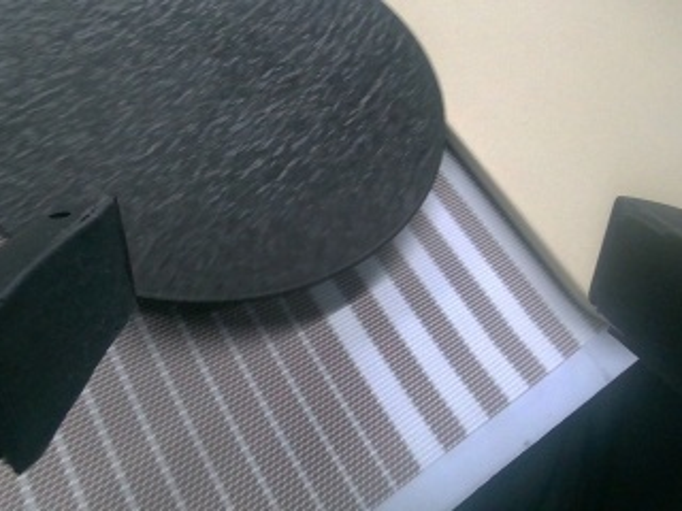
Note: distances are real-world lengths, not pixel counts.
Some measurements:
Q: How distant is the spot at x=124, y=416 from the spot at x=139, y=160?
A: It comes to 100 mm.
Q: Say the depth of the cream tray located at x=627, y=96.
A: I'd say 276 mm.
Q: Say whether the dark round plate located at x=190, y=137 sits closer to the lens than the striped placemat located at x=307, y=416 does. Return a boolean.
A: False
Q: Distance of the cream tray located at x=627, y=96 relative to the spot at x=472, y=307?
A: It comes to 180 mm.
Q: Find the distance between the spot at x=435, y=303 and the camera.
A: It's roughly 199 mm from the lens.
